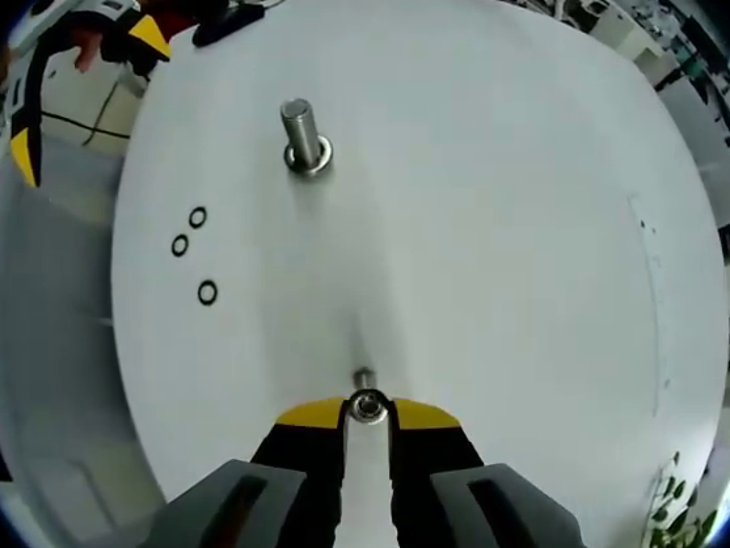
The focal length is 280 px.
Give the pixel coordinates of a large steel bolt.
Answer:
[304, 137]

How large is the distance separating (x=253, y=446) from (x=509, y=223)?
0.256m

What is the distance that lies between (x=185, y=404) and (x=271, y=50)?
0.363 meters

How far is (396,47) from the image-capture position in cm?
23.0

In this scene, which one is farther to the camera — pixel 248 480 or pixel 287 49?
pixel 287 49

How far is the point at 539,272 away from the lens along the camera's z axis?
19.0 cm

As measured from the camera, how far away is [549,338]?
18.1 centimetres

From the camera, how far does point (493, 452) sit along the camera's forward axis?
16.4 cm

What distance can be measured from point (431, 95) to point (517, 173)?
0.348ft

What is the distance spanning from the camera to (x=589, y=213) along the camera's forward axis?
20.2 centimetres

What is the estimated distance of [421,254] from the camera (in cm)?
18.9

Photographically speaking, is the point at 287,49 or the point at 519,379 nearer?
the point at 519,379

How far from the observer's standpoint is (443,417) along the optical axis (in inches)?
3.42

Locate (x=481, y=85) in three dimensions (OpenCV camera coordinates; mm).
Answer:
(123, -197, 223)

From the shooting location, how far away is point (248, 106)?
210mm

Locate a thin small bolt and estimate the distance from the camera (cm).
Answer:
[368,408], 11.9 cm

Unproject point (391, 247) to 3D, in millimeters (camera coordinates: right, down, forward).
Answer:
(18, -18, 189)

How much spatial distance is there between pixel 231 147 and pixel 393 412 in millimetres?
230

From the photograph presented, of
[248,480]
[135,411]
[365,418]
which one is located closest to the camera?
[248,480]
